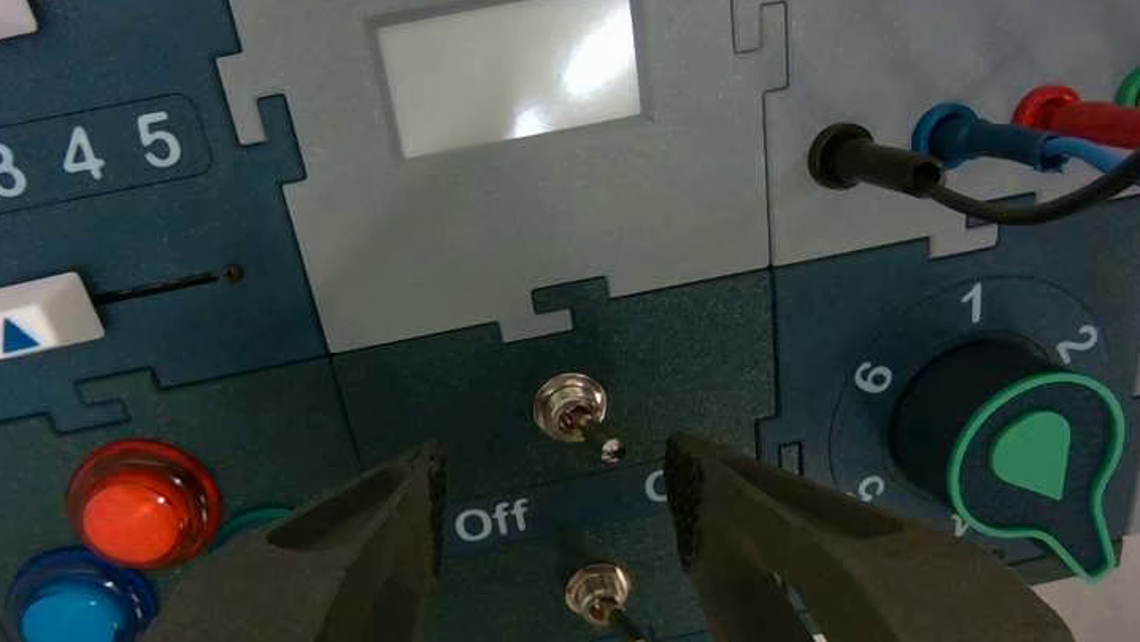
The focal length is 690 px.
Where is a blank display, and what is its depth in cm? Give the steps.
Pixel: (505, 67)
Endpoints: (386, 91), (635, 48)
Size in pixels = √((635 − 386)² + (91 − 48)²) = 253 px
Real size ≈ 5.0 cm
Distance = focal length × real size ÷ size in pixels = 690 × 5.0 ÷ 253 = 13.6 cm
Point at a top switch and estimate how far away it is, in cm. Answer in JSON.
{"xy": [570, 407], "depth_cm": 15.7}
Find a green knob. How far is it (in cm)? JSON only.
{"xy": [1034, 460], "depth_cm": 15.5}
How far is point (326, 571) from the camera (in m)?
0.08
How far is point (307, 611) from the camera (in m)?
0.07
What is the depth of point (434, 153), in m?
0.14
